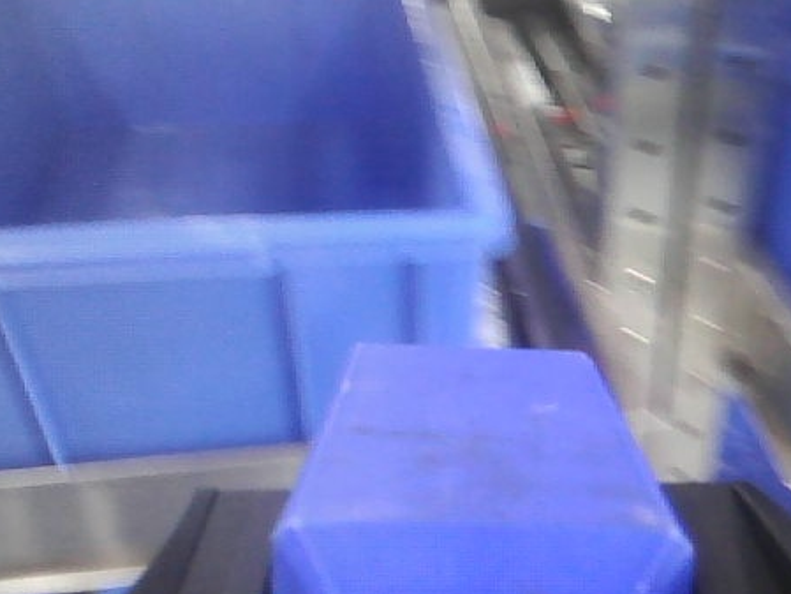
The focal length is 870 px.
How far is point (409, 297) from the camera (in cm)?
45.4
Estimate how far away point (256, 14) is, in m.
0.817
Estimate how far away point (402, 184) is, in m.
0.758
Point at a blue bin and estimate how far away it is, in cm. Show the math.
Pixel: (483, 556)
Opposite edges: (273, 553), (691, 553)
Size in pixels = 691 - 273 = 418 px
Real size ≈ 3.9 cm
Depth = focal length × real size / size in pixels = 870 × 3.9 / 418 = 8.1 cm
